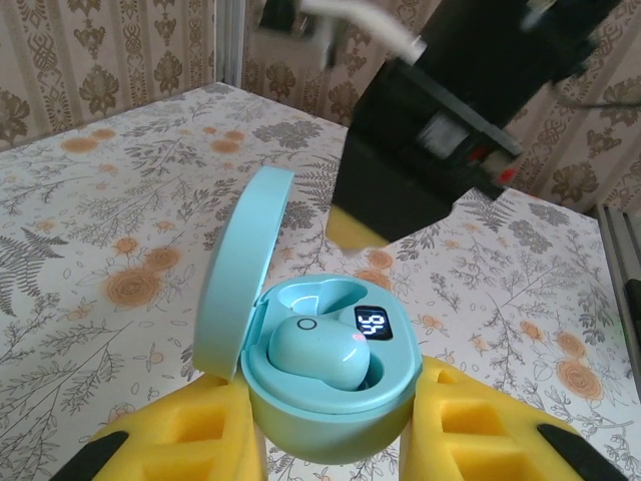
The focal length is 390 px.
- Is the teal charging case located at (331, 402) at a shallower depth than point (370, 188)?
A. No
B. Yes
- B. Yes
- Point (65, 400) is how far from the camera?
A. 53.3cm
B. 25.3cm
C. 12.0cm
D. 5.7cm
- B. 25.3cm
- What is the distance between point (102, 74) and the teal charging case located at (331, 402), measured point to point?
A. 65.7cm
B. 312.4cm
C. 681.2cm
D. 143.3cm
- A. 65.7cm
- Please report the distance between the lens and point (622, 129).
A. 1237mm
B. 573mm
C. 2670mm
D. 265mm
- B. 573mm
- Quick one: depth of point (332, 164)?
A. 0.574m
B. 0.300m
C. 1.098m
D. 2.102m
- A. 0.574m
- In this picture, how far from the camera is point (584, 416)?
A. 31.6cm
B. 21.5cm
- A. 31.6cm
